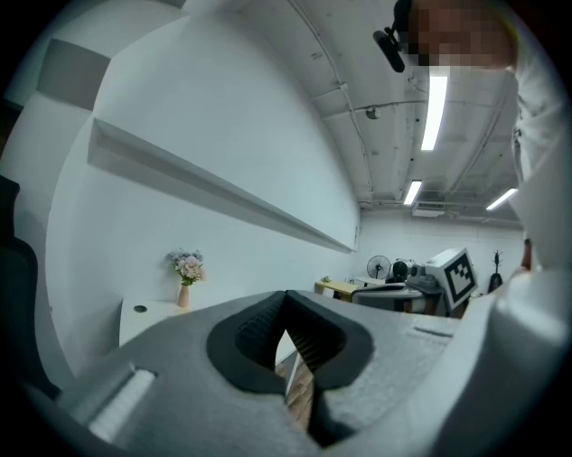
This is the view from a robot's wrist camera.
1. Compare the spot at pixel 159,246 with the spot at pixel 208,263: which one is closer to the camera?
The spot at pixel 159,246
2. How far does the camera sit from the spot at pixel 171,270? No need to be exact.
607mm
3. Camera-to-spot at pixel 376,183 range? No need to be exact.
3178mm
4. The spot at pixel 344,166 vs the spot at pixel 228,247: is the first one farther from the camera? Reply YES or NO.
YES
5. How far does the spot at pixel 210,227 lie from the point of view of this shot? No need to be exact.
780mm
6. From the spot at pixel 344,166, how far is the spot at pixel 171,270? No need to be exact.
3139mm
